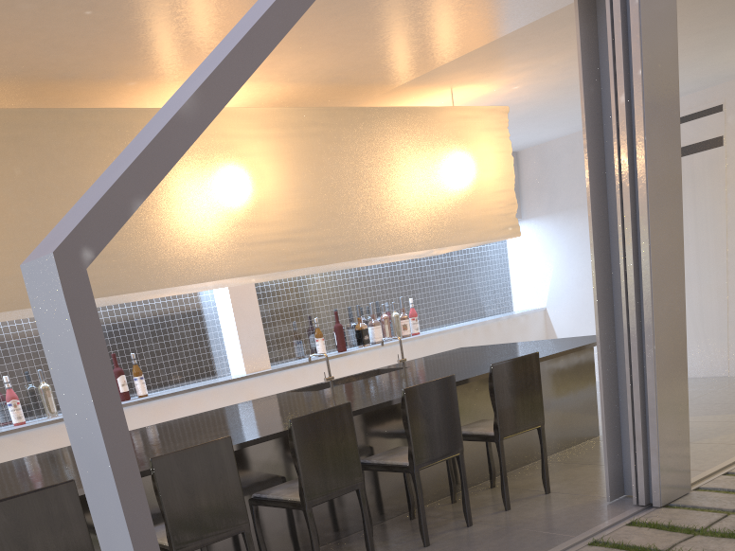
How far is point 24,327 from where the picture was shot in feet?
9.79

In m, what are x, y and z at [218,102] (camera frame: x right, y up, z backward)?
(-0.05, 0.05, -0.27)

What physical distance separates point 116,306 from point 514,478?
5.64ft

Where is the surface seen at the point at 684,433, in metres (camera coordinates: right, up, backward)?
(0.83, -0.39, -2.04)

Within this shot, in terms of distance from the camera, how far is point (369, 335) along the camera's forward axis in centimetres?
395

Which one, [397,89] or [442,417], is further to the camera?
[397,89]

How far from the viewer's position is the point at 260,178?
2.36 metres

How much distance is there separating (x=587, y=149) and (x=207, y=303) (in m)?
1.88

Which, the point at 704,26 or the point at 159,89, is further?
the point at 704,26

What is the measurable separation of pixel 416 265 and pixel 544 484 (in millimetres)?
2136

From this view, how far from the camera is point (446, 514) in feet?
7.28

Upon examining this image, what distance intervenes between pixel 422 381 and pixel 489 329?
75.5 inches

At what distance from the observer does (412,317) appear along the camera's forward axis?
409 cm

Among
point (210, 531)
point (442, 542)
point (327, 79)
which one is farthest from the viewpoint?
point (327, 79)

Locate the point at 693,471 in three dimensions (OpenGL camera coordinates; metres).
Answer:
(0.96, -0.55, -2.27)

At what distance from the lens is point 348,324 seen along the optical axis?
3.96m

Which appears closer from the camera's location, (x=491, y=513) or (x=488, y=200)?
(x=491, y=513)

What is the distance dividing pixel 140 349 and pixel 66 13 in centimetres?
175

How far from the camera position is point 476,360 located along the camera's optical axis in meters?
2.79

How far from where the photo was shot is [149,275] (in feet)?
6.89

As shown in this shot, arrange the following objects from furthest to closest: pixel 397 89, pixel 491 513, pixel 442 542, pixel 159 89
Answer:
1. pixel 397 89
2. pixel 159 89
3. pixel 491 513
4. pixel 442 542

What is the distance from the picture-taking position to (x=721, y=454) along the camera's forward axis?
240cm

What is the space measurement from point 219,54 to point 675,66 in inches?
77.6
